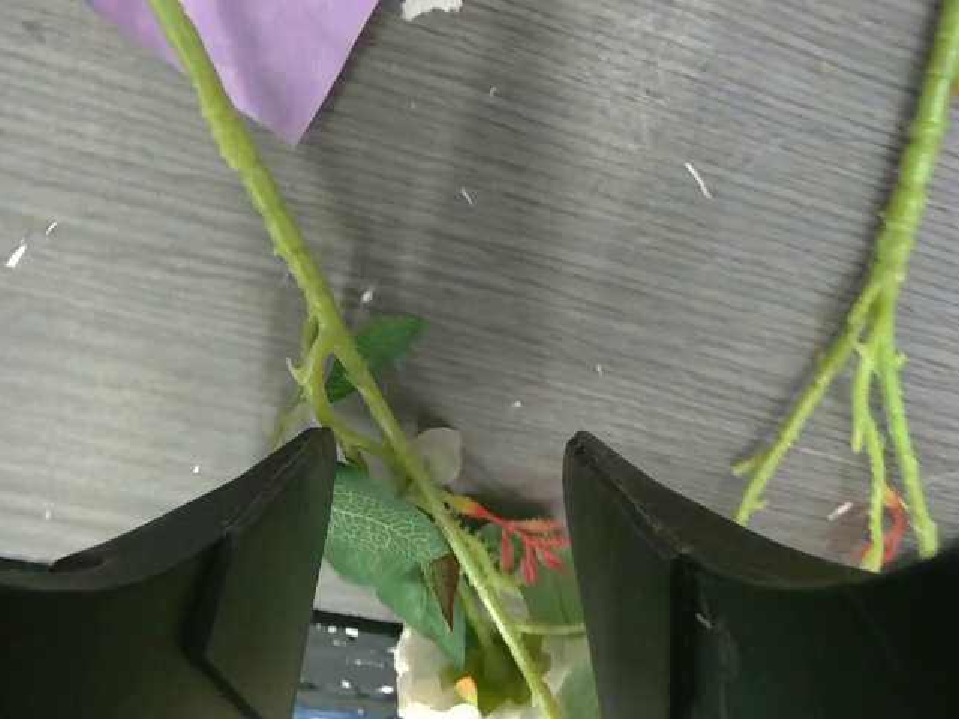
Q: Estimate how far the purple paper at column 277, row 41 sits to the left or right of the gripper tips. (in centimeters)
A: left by 2.9
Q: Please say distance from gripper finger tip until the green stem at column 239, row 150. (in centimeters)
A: 7.6
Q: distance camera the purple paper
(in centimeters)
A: 11.6
